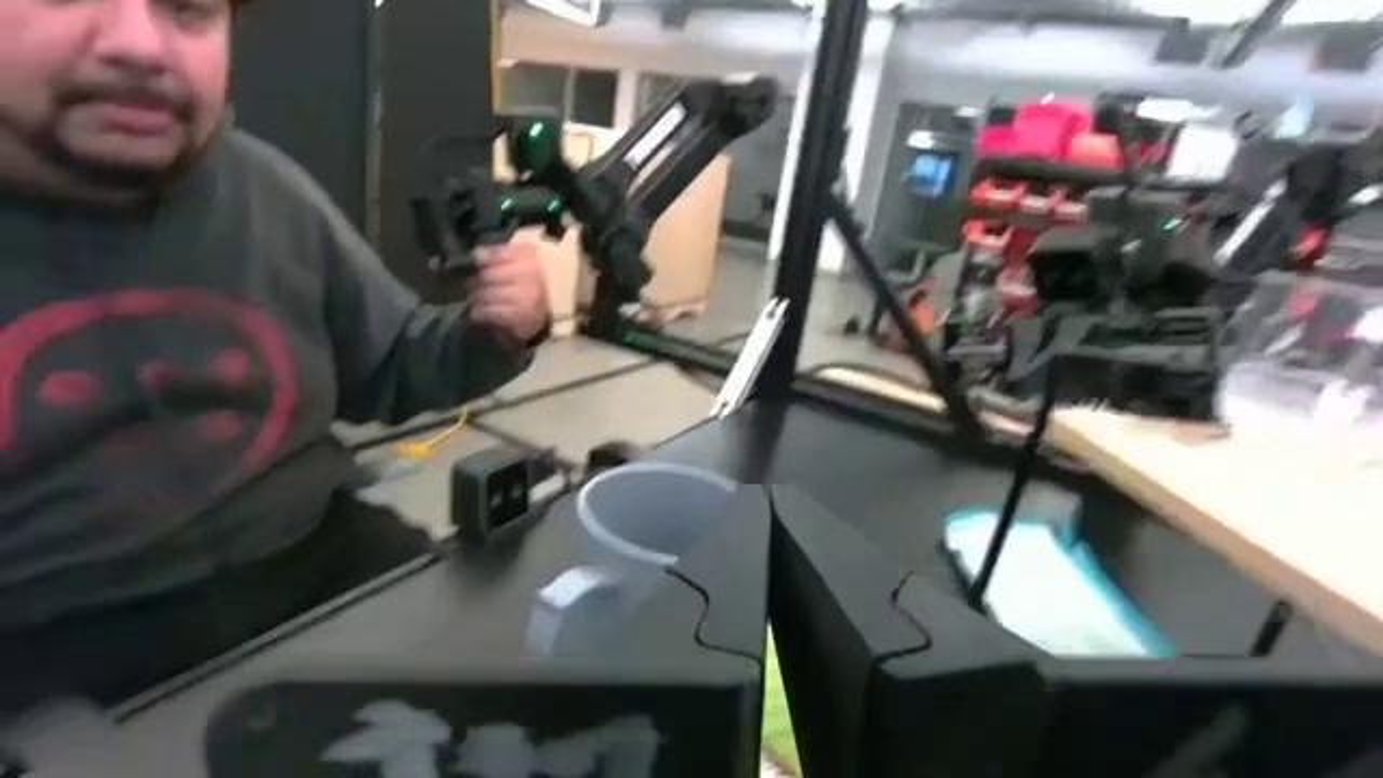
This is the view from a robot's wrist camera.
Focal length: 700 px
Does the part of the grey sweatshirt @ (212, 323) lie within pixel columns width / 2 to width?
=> no
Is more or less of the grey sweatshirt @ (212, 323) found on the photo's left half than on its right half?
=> more
